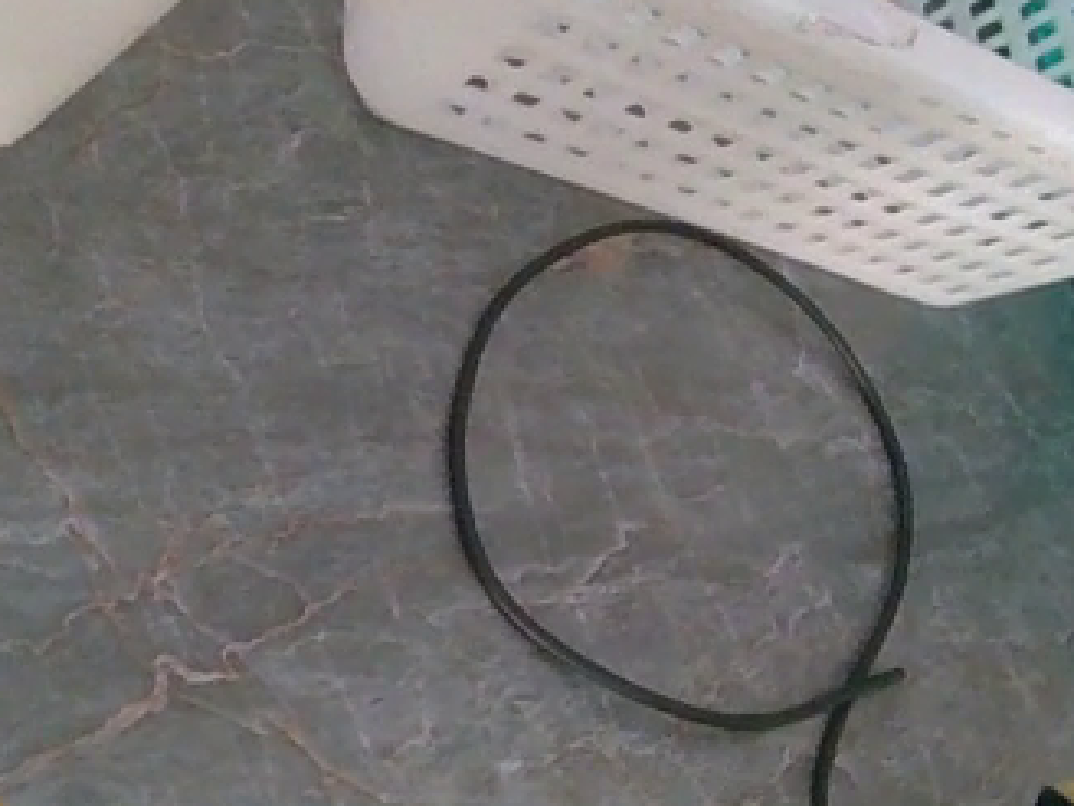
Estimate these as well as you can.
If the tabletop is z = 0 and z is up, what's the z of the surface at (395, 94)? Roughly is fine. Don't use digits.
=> eighteen millimetres
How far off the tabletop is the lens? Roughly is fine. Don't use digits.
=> two hundred ten millimetres
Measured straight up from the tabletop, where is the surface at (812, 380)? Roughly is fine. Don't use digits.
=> zero millimetres
